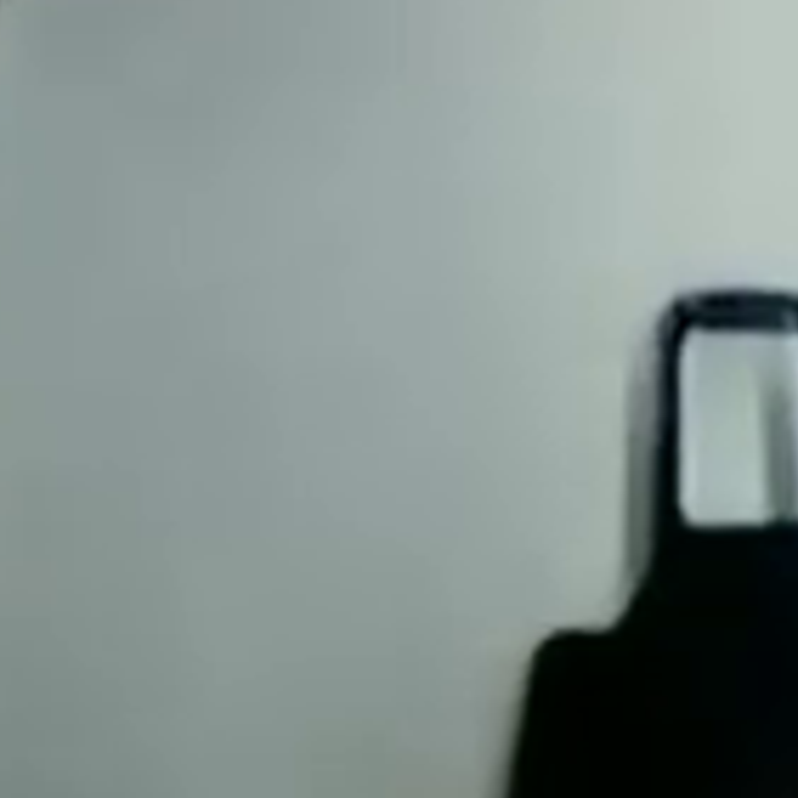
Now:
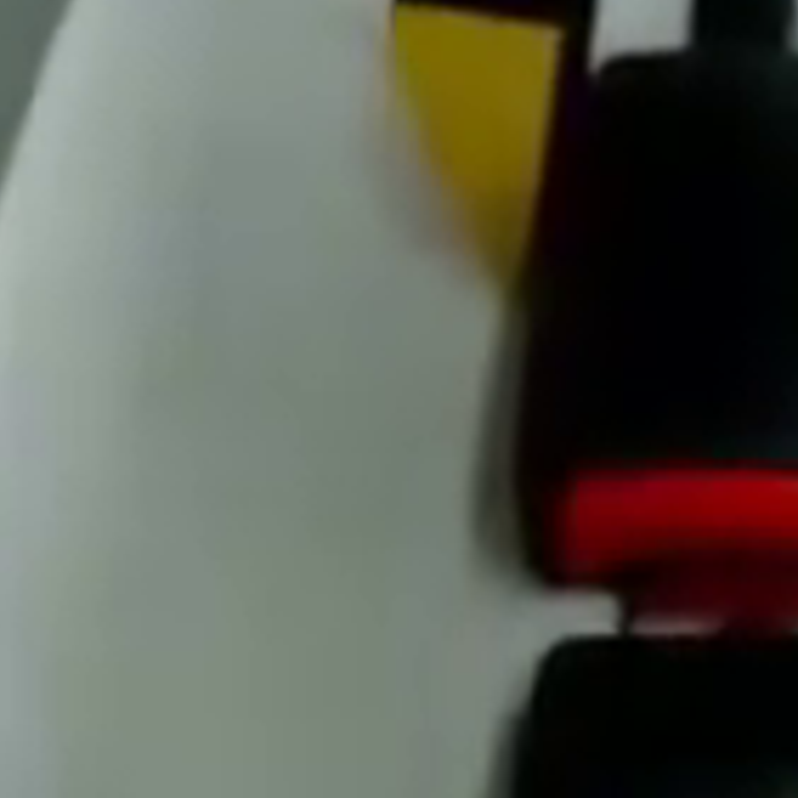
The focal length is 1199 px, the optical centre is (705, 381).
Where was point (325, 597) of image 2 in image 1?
out of view
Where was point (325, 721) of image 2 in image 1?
out of view
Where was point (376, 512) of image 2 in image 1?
out of view
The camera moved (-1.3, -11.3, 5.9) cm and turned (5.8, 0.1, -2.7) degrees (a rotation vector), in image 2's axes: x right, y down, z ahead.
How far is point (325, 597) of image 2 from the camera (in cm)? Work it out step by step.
In image 1: out of view, so can't triangulate
Depth by eye ≈ 14.8 cm
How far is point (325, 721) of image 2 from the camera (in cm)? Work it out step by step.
In image 1: out of view, so can't triangulate
Depth by eye ≈ 14.0 cm
